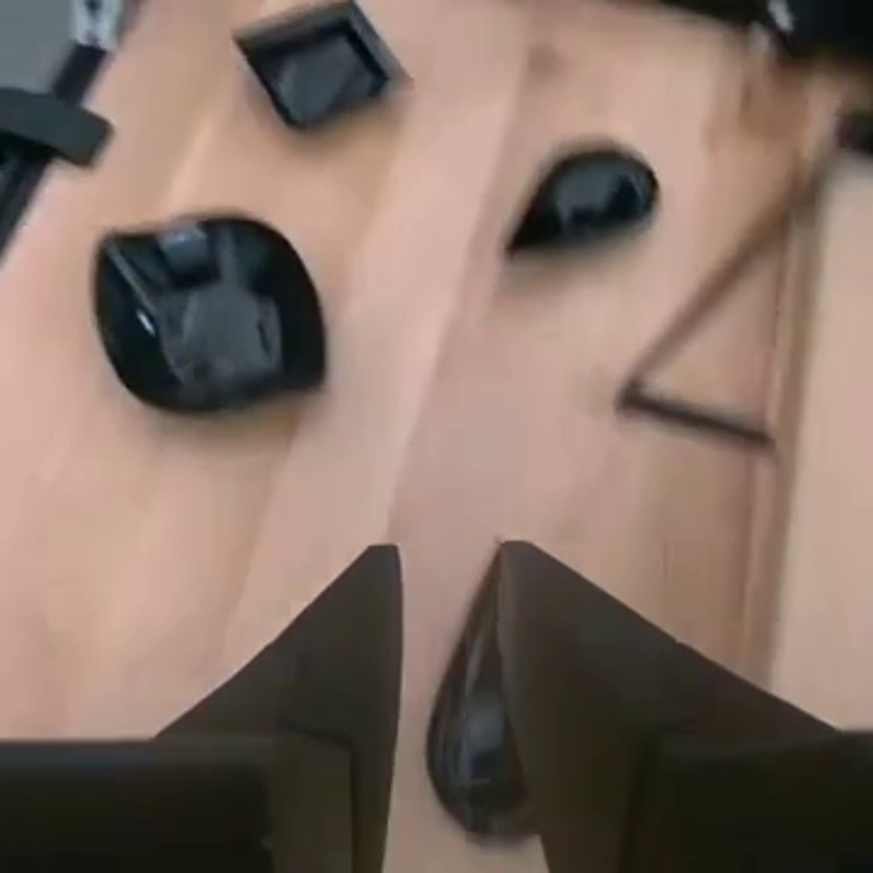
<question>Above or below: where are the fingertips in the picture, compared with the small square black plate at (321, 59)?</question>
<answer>below</answer>
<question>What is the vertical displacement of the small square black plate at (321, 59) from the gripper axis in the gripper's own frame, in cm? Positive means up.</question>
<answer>9.6</answer>
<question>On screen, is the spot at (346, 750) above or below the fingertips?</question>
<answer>below</answer>
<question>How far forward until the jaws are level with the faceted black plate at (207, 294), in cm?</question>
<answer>21.5</answer>
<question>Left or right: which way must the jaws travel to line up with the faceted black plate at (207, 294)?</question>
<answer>left</answer>
